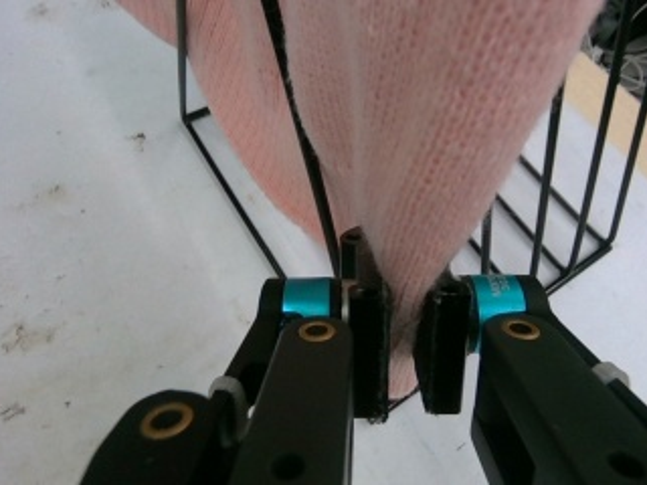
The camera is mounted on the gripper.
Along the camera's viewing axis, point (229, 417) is 6.3 cm out.
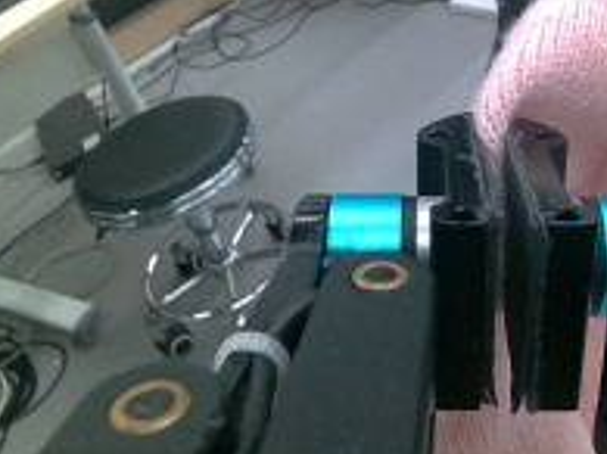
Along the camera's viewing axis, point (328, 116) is 189.8 cm out.
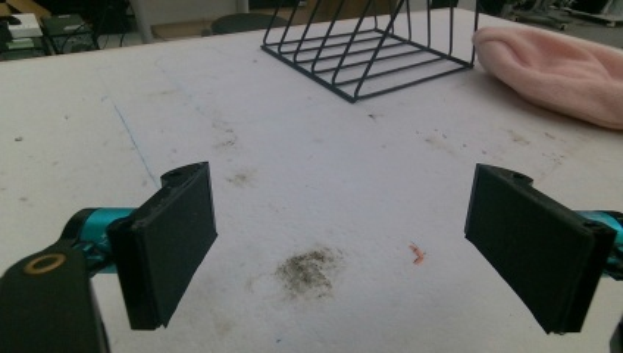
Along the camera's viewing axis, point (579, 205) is 19.4 cm out.
